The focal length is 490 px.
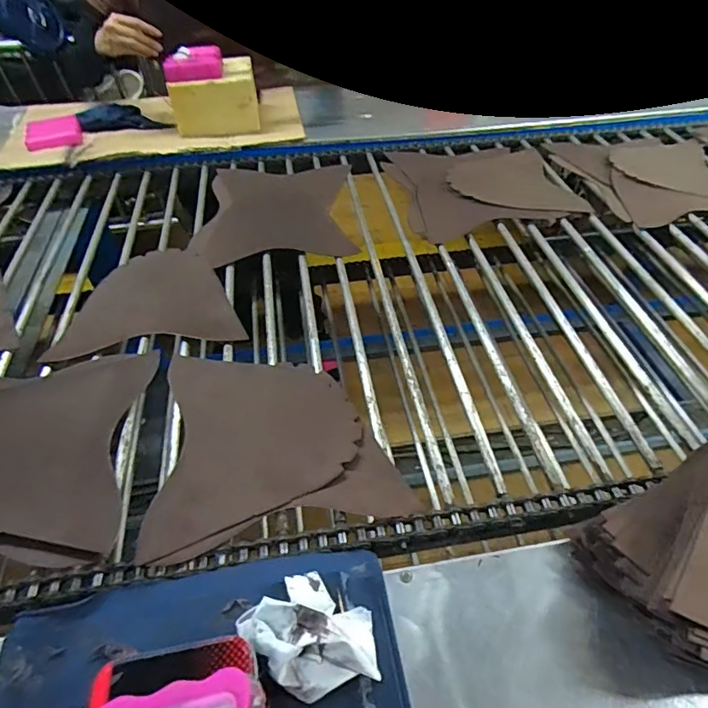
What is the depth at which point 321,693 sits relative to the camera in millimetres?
361

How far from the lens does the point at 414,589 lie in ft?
1.393

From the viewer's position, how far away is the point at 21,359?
0.677 metres

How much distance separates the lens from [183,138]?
1.015 metres

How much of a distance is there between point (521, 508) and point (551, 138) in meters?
0.890

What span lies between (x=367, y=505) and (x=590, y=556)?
0.207 m

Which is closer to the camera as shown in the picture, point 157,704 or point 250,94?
point 157,704

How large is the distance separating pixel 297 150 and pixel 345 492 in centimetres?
78.4

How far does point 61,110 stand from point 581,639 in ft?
4.183

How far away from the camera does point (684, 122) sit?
3.643 feet

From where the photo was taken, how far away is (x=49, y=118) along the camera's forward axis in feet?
3.378

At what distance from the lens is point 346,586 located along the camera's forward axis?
0.420m

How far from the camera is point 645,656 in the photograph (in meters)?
0.385

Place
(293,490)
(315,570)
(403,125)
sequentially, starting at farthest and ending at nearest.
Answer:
(403,125) > (293,490) > (315,570)

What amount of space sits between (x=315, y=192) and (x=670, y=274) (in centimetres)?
61.2

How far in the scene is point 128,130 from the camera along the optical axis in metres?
1.046

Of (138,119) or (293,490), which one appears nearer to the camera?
(293,490)

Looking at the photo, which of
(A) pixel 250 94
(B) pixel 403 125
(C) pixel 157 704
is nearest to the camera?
(C) pixel 157 704

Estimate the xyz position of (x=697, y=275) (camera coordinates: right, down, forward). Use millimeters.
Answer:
(534, -123, 755)

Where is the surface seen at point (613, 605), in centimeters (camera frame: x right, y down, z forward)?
(22.0, 21.3, 41.2)

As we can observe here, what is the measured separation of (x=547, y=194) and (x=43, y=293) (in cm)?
86.9

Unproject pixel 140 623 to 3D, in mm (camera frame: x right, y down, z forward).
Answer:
(-175, 221, 399)

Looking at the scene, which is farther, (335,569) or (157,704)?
(335,569)
